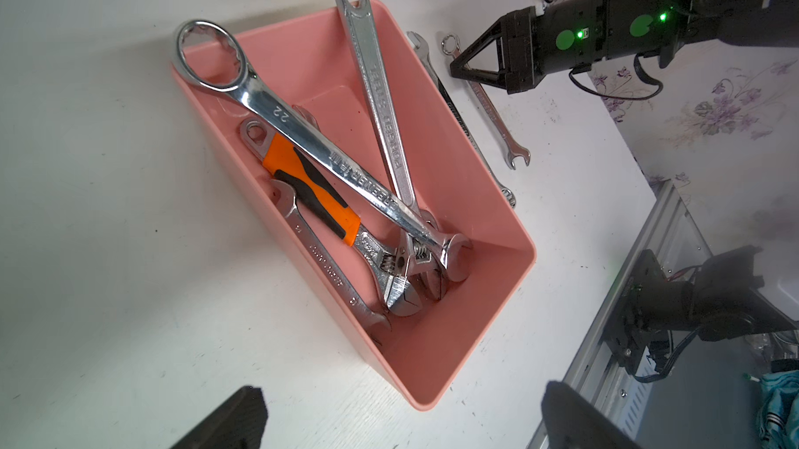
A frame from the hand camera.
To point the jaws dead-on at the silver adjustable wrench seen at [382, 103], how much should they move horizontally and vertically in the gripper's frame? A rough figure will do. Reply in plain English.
In gripper coordinates, pointing the fingers straight at the silver adjustable wrench seen at [382, 103] calls for a shift of 0.02m to the left and 0.07m up.
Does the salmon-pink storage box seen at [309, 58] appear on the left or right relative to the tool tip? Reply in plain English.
From what I can see, left.
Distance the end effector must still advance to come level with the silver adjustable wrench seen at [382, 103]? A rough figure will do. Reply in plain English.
Approx. 0.19m.
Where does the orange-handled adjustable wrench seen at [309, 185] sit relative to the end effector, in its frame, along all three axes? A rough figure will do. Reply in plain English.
Travel 0.08m to the left, 0.01m up and 0.17m forward.
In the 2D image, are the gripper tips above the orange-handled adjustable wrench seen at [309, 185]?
No.
